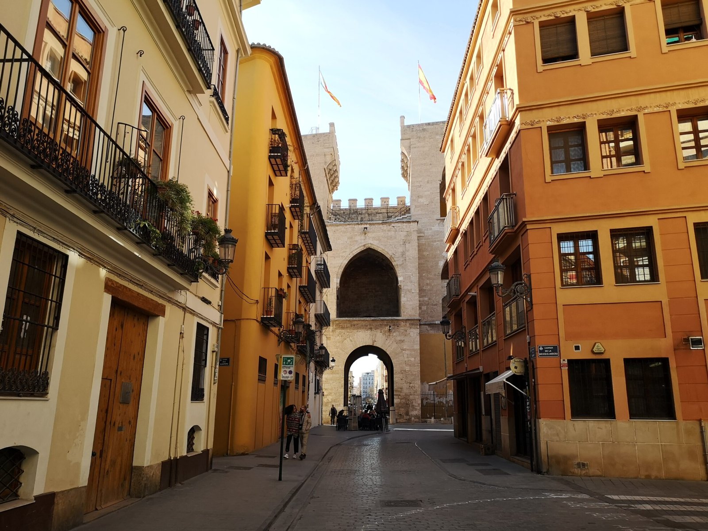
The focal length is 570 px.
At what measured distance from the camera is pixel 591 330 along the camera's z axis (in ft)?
44.6

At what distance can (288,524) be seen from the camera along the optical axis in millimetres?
8078

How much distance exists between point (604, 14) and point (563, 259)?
6949 mm

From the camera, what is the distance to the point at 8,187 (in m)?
5.72

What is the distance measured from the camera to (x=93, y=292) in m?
7.75

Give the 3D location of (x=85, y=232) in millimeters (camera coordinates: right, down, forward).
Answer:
(-3429, -426, 7250)

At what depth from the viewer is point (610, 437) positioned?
42.3 feet

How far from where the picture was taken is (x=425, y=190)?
50031 mm

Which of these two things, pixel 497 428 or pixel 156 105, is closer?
pixel 156 105

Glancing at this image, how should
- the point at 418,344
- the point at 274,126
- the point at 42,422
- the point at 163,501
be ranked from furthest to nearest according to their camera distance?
1. the point at 418,344
2. the point at 274,126
3. the point at 163,501
4. the point at 42,422

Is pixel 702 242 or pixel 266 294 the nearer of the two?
pixel 702 242

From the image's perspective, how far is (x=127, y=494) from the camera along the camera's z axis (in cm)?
934

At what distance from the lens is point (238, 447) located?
1731 centimetres

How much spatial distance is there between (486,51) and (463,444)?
15.0m

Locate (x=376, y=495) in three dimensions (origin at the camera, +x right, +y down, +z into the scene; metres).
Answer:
(0.42, 4.34, 10.72)

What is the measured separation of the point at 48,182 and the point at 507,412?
45.9 ft

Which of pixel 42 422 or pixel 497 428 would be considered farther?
pixel 497 428

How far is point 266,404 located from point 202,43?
13.1 m

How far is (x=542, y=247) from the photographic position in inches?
564

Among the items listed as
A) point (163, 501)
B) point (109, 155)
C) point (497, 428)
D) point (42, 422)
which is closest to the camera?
point (42, 422)

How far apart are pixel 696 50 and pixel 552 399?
9.66 metres

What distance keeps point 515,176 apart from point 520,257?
223cm

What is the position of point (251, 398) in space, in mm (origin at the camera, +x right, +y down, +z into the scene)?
(-3247, 4229, 18016)
